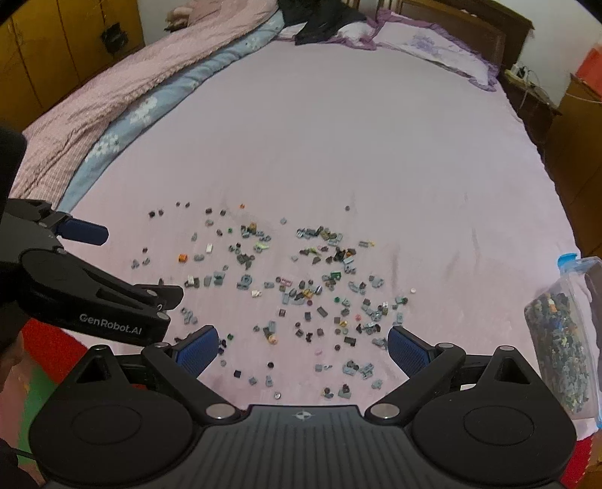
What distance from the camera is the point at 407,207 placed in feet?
1.630

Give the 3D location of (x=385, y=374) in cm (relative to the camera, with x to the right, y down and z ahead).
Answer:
(10.9, 15.1, 34.4)

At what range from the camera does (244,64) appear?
2.935ft

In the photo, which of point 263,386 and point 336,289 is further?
point 336,289

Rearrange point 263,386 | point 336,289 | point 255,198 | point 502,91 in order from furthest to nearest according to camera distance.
point 502,91
point 255,198
point 336,289
point 263,386

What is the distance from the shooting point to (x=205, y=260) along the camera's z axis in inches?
16.51

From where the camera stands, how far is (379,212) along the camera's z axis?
1.590 ft

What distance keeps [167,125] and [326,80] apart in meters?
0.529

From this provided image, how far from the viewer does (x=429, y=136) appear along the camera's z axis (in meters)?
0.641

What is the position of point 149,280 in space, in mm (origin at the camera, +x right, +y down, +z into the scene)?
(-246, 29, 397)

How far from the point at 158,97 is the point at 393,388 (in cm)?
91.7

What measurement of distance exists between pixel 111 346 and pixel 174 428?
40.2 cm

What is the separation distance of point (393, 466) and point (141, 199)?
591mm

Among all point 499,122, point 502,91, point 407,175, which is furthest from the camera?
point 502,91

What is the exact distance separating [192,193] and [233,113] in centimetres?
31.7

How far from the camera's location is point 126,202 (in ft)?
1.590

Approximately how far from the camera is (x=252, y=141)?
583mm

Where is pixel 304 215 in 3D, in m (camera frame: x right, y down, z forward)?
(0.001, -0.080, 0.472)

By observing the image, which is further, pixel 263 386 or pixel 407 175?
pixel 407 175

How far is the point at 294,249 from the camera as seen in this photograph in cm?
43.6

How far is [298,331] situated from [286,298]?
0.050 metres

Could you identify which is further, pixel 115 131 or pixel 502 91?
pixel 502 91

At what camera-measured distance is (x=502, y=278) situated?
0.430m
